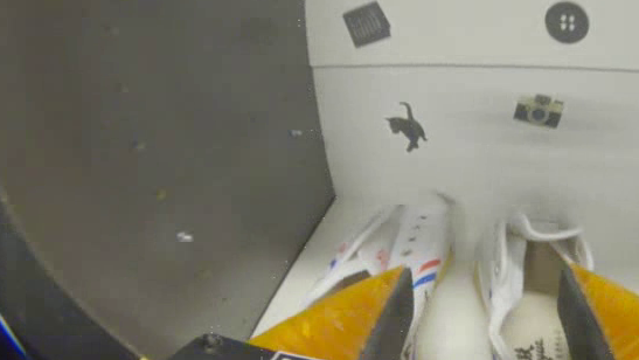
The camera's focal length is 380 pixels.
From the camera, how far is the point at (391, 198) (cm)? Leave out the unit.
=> 36.6
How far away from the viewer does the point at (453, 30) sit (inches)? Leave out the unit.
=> 9.9
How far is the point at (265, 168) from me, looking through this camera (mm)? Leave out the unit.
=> 279
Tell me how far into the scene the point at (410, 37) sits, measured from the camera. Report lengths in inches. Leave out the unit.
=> 10.6
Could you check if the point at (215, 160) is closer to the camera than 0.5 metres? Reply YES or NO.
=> YES
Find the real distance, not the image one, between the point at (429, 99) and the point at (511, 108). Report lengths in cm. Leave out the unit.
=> 6.8
